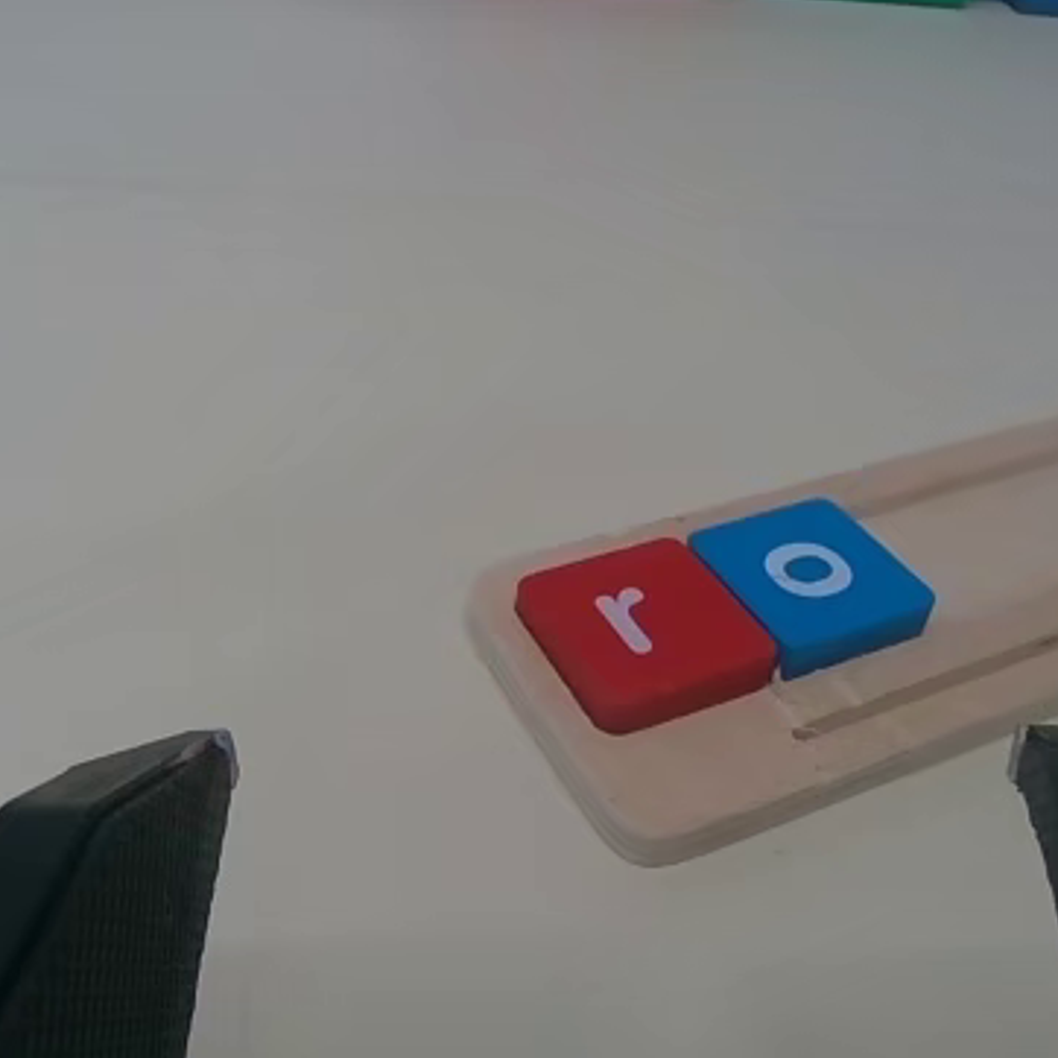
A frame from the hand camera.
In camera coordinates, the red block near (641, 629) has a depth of 17cm.
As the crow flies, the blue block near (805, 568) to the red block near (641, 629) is 3cm.
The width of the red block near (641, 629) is 3cm.
